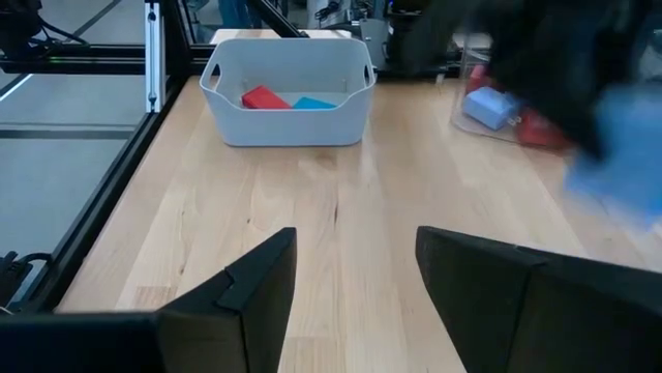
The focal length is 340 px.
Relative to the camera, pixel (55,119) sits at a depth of 71 inches.
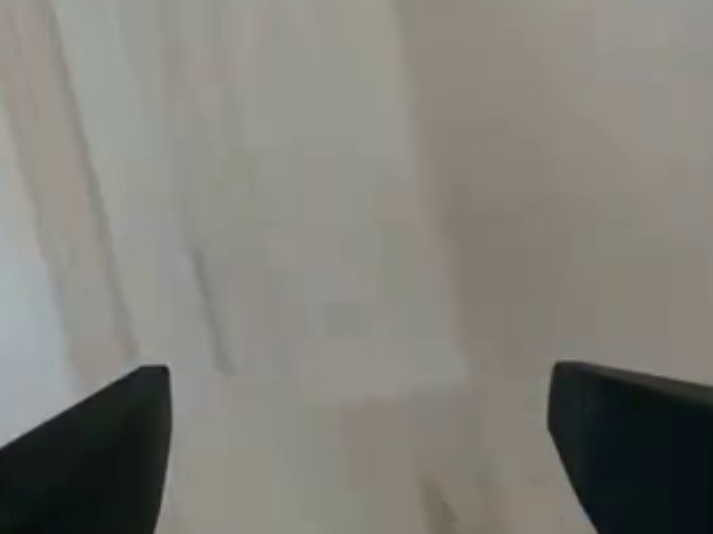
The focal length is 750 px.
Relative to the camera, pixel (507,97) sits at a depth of 7 inches.
